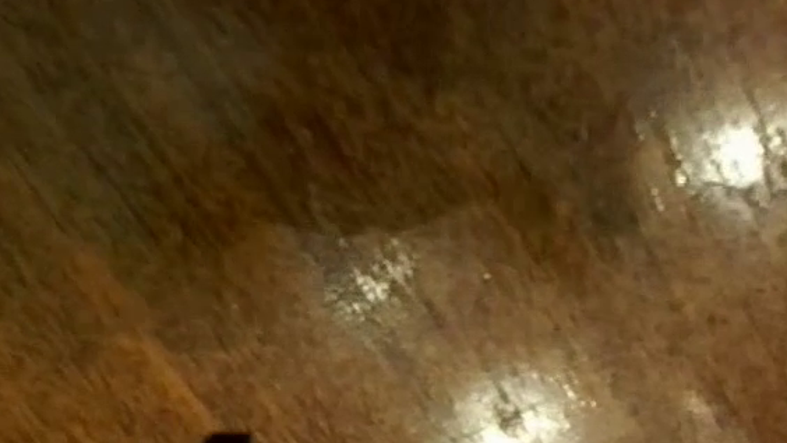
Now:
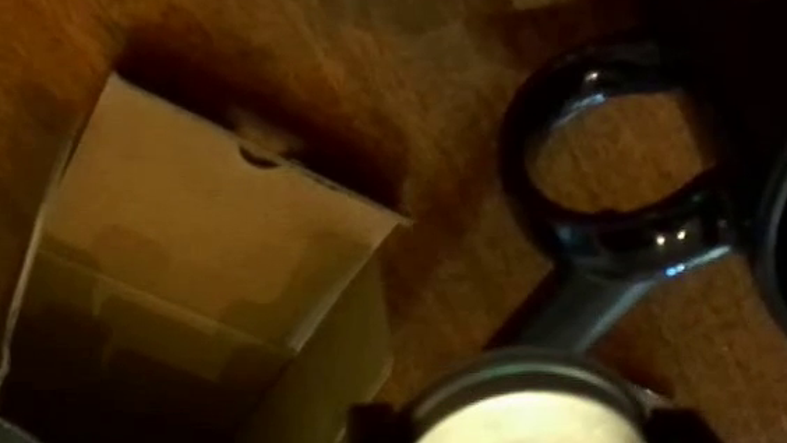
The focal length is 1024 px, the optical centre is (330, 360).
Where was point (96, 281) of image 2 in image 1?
out of view
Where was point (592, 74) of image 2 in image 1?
out of view
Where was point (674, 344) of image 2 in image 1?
out of view
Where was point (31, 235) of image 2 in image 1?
out of view
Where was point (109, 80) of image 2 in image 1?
out of view
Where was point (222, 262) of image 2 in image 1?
out of view
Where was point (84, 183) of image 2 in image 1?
out of view
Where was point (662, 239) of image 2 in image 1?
out of view
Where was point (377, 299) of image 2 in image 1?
out of view
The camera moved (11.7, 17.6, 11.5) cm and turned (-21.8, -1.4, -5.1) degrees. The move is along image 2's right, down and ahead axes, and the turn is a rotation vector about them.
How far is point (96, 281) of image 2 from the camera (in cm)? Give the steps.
In image 1: out of view, so can't triangulate
Estimated depth ≈ 29.3 cm
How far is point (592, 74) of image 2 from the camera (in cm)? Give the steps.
In image 1: out of view, so can't triangulate
Estimated depth ≈ 23.0 cm
